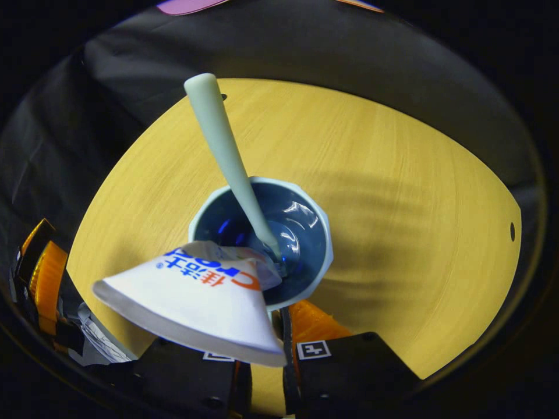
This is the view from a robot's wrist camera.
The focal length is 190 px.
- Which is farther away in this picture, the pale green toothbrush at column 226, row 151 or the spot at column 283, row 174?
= spot at column 283, row 174
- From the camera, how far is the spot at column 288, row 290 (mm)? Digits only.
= 96
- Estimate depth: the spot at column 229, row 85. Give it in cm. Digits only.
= 33.5
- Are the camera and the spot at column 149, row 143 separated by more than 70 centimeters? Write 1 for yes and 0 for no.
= 0
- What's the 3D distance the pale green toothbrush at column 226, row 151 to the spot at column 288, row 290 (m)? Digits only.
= 0.088
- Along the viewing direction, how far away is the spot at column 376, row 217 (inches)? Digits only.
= 8.3
